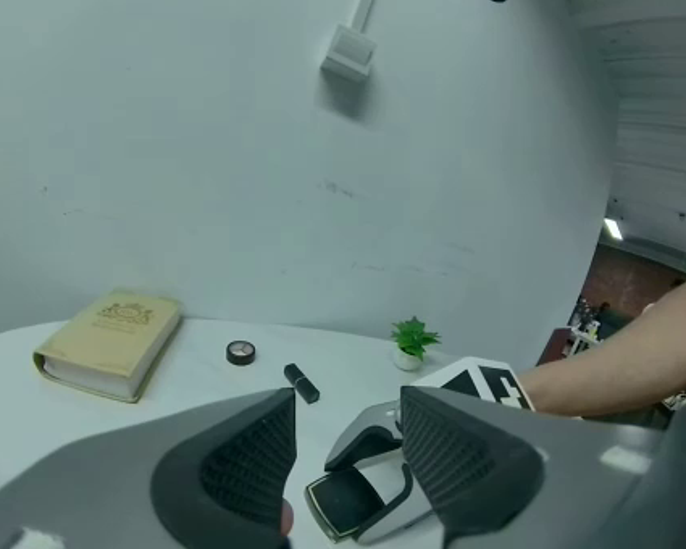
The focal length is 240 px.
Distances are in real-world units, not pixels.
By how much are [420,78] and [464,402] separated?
0.634 m

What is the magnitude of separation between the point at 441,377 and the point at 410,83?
58.3 centimetres

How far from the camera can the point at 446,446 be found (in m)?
0.067

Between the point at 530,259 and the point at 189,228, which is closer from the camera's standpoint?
the point at 189,228

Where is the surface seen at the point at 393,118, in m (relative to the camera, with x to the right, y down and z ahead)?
(0.106, -0.337, 0.467)

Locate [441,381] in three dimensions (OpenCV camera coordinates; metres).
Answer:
(0.072, 0.079, 0.162)

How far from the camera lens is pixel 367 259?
0.566 metres

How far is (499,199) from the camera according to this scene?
0.671m

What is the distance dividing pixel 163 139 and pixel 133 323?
0.310 m

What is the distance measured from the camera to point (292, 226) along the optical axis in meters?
0.477

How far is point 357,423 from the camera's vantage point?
234 mm

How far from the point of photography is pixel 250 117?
1.233ft

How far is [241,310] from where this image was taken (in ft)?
1.623

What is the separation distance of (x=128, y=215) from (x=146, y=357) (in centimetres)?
25.8

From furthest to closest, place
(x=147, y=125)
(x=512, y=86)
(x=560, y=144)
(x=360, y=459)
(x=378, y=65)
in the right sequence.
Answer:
(x=560, y=144), (x=512, y=86), (x=378, y=65), (x=147, y=125), (x=360, y=459)

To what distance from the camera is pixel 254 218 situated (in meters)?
0.444

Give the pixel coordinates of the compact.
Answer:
[355, 499]
